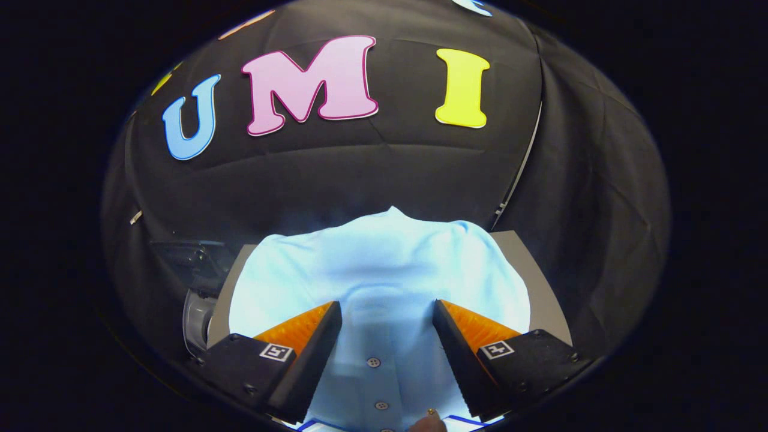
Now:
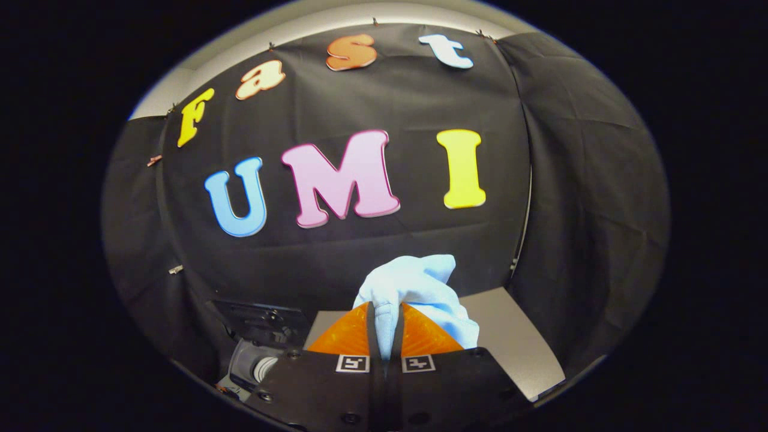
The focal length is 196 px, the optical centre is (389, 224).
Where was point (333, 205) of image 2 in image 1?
[293, 107]
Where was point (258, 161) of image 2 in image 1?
[217, 77]
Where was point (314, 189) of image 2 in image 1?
[272, 92]
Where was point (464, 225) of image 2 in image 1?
[454, 147]
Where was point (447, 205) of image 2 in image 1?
[438, 119]
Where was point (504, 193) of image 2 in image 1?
[507, 127]
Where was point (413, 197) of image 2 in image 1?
[395, 103]
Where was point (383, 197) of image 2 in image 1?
[357, 99]
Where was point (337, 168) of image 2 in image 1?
[304, 68]
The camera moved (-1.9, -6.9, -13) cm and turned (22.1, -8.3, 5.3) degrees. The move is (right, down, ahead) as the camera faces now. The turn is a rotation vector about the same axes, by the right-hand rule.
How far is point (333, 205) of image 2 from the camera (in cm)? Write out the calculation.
Same point in image 1: (293, 107)
Lens distortion: too large to triangulate
Depth by eye ≈ 61.7 cm
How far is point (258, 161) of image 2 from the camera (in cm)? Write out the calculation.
Same point in image 1: (217, 77)
Lens distortion: too large to triangulate
Depth by eye ≈ 55.0 cm
